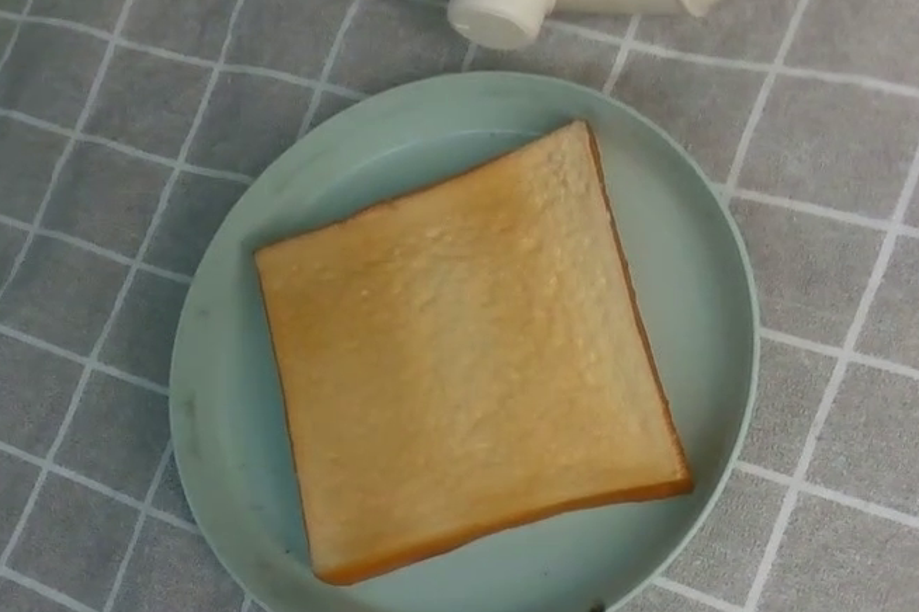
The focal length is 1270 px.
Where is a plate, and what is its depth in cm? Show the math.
Location: (474, 604)
Endpoints: (193, 513), (730, 220)
Apparent span = √((730 - 193)² + (513 - 220)²) = 612 px
Physical span ≈ 18.8 cm
Depth = focal length · physical span / apparent span = 1270 · 18.8 / 612 = 39.0 cm
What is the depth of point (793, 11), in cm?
39.2
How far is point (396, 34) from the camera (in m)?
0.445
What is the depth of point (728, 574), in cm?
35.9
